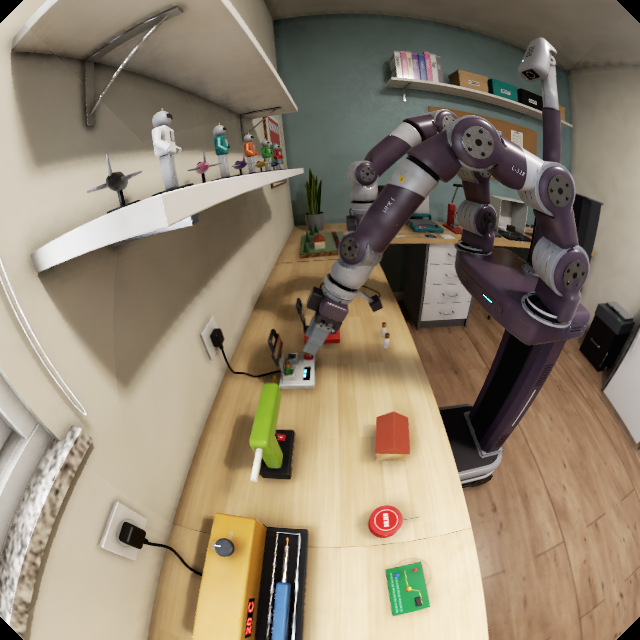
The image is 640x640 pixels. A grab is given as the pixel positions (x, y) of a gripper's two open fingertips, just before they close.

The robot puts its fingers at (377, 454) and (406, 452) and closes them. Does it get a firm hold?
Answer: No

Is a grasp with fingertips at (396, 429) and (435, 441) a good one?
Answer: No

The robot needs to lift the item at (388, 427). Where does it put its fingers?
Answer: [[370, 436], [413, 437]]

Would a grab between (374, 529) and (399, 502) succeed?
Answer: No

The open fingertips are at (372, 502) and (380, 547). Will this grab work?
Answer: Yes

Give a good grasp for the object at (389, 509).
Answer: [[365, 514], [403, 531]]

